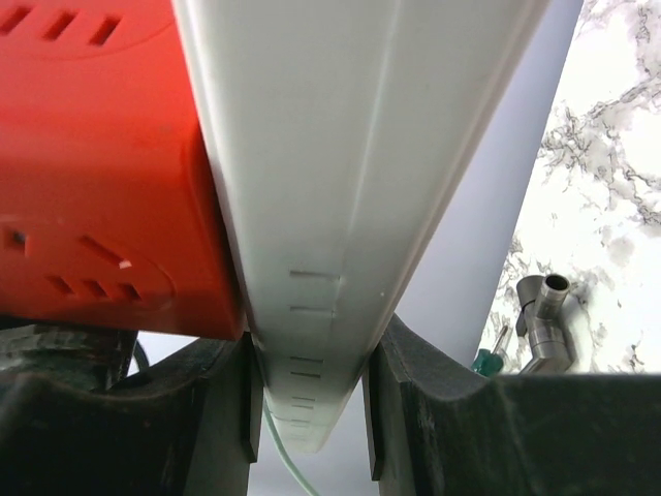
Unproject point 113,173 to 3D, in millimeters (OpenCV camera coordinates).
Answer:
(-28, -10, 51)

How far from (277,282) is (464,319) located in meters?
0.563

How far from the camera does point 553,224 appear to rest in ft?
1.309

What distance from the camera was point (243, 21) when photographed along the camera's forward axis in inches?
1.52

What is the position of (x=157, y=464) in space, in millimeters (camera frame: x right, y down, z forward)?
(-25, 30, 56)

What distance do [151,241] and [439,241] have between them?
1.758 feet

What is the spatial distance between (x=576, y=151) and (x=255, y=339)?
39.2 cm

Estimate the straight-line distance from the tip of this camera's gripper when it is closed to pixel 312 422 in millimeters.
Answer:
47

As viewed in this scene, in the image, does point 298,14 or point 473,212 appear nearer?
point 298,14

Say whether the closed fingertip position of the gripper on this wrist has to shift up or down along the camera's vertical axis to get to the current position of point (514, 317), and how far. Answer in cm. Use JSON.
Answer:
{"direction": "down", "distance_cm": 5.5}

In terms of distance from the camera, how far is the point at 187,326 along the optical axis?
0.084 meters

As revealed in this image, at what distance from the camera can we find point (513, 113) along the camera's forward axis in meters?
0.514

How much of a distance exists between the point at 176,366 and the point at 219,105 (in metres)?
0.058

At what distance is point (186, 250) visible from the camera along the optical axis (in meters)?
0.063

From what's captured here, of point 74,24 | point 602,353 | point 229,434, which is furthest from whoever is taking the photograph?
point 602,353

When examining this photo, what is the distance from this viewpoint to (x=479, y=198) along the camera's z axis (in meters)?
0.546

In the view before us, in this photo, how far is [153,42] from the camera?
60 mm

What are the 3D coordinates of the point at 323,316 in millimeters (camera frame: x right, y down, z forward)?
(-2, 14, 83)

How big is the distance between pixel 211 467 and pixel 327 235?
4.7 centimetres

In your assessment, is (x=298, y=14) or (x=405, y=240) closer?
(x=298, y=14)

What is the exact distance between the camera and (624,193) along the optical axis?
0.298 m

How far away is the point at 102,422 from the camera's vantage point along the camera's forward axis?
44 millimetres

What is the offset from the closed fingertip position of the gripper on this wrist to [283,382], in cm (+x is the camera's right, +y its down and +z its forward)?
(-0.9, 2.0, -2.9)

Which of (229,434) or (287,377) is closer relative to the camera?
(229,434)

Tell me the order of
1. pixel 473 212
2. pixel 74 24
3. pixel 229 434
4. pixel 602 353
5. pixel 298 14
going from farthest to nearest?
pixel 473 212 > pixel 602 353 > pixel 229 434 > pixel 74 24 > pixel 298 14

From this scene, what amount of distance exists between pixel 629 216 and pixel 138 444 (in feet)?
1.114

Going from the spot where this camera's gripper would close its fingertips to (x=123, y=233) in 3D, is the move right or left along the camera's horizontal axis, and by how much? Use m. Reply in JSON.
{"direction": "left", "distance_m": 0.025}
